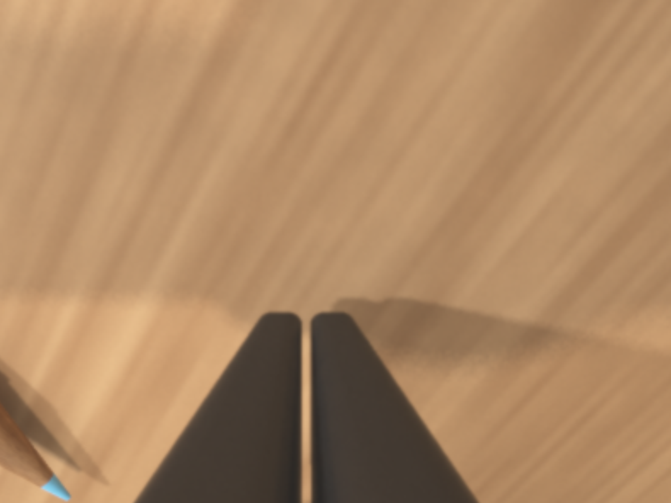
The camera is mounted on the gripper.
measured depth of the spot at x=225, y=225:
9.7cm.
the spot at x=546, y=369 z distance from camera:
11.0cm.
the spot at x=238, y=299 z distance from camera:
10.3cm.
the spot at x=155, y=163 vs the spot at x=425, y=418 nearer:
The spot at x=155, y=163.
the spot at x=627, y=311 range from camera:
10.5cm.
